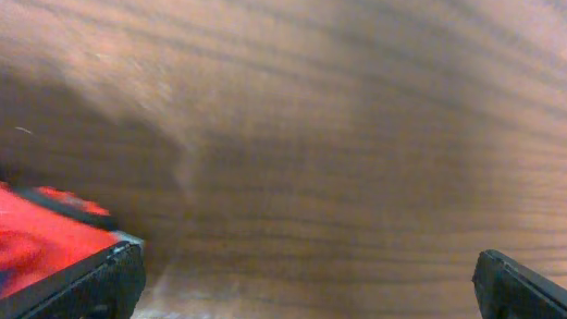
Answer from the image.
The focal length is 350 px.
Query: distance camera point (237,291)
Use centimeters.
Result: That's 13.4 centimeters.
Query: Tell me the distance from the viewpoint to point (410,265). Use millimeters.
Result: 145 millimeters.
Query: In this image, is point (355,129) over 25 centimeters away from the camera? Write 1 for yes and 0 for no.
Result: 0
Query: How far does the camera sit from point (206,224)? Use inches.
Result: I'd estimate 5.4 inches.
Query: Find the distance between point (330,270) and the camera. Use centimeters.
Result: Close to 14.0 centimeters.
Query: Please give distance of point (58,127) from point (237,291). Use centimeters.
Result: Close to 8.9 centimeters.
